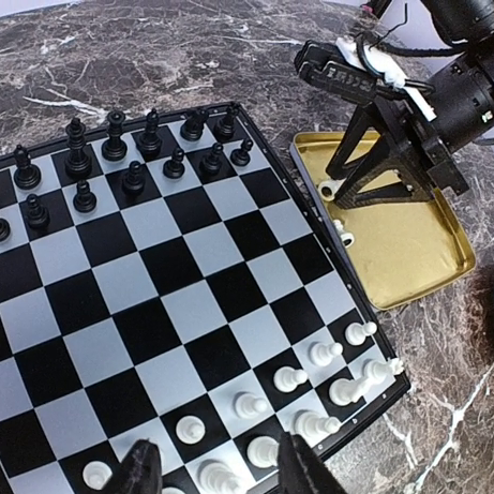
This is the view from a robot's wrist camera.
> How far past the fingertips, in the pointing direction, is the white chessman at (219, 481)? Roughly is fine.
5 cm
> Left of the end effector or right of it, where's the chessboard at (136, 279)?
left
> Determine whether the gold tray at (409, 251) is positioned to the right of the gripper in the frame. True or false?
true
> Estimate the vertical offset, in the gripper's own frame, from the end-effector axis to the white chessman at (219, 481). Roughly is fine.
10 cm down
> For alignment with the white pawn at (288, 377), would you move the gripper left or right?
right
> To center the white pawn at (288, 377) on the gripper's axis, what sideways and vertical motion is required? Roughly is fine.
4 cm right; 6 cm down
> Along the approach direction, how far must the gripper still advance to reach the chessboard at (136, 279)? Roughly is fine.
13 cm
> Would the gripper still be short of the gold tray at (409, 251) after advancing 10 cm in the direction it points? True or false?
true
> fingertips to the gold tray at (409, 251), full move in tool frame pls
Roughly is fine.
18 cm right; 3 cm down; 23 cm forward
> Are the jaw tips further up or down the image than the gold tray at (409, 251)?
down
